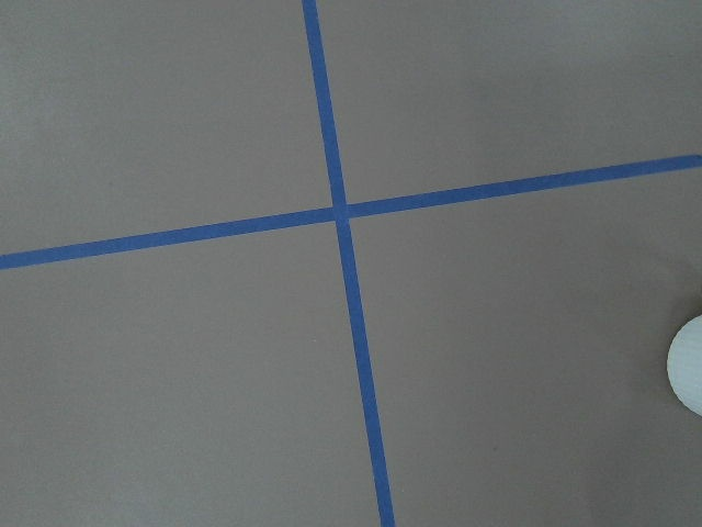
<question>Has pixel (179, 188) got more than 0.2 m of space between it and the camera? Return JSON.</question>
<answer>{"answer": true}</answer>
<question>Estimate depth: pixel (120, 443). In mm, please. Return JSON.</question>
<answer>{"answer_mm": 357}</answer>
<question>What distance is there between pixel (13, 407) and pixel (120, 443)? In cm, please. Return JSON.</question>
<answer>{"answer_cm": 7.9}</answer>
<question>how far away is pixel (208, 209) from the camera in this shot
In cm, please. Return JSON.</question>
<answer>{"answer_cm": 36.3}</answer>
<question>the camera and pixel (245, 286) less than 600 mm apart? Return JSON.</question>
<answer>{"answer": true}</answer>
